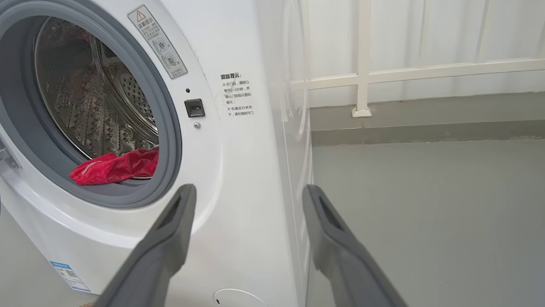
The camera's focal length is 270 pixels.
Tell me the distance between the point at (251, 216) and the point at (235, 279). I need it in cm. 14.7
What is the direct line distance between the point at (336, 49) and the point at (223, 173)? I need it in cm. 87.5
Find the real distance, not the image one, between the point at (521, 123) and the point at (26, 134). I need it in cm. 131.9
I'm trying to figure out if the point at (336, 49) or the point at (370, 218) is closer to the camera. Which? point at (370, 218)
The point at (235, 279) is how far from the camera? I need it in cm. 43.9
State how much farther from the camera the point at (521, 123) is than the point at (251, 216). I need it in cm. 54.6
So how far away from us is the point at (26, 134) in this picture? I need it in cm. 40.0
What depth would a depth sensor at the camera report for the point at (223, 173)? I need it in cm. 33.6
